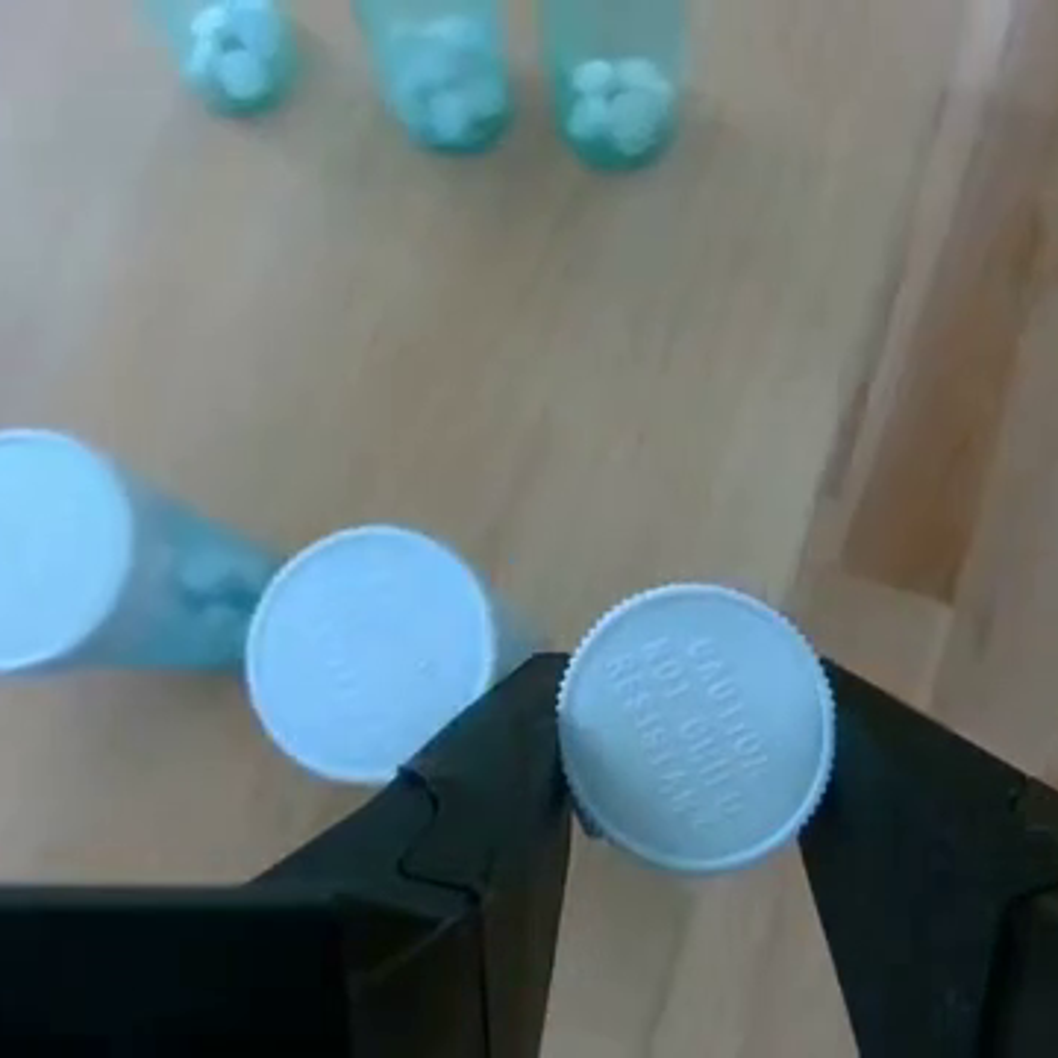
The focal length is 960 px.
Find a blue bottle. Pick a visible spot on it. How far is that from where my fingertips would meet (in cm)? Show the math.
Where the fingertips would meet: at (697, 703), depth ≈ 11.0 cm
Blue bottle: at (695, 727), depth ≈ 8.7 cm
Forward = object depth - fingertip depth = 8.7 - 11.0 = -2.3 cm
Right of the fingertips ≈ -0.2 cm
Down from the fingertips ≈ -0.2 cm
Distance = sqrt(forward^2 + right^2 + down^2) = sqrt((-2.3)^2 + (-0.2)^2 + (-0.2)^2) = 2.3 cm
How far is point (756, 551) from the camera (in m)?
0.159
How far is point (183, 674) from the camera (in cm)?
15.1
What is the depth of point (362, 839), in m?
0.064
